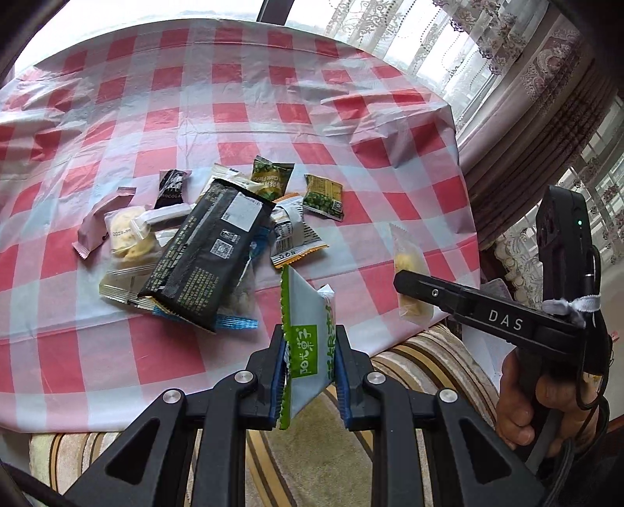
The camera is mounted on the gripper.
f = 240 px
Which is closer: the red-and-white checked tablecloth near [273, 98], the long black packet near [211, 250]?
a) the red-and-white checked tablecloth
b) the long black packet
b
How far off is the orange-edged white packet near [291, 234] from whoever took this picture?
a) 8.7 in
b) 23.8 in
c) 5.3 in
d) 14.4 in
a
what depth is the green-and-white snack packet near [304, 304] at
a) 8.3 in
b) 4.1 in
b
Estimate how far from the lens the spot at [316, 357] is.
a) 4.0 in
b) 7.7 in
a
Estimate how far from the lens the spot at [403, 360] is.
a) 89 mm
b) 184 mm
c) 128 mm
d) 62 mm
b
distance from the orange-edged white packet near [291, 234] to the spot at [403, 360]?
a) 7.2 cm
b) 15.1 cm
b
